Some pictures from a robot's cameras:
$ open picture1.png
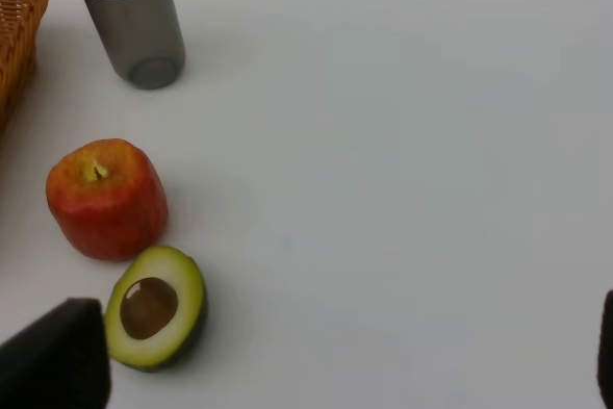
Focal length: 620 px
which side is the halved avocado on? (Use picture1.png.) left
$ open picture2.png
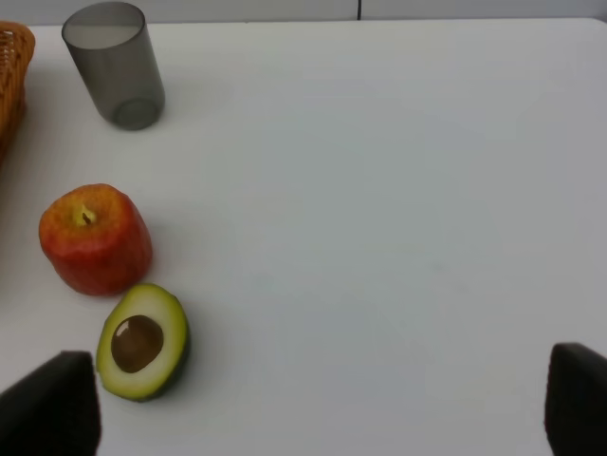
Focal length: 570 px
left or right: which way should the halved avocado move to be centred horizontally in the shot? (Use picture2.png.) right
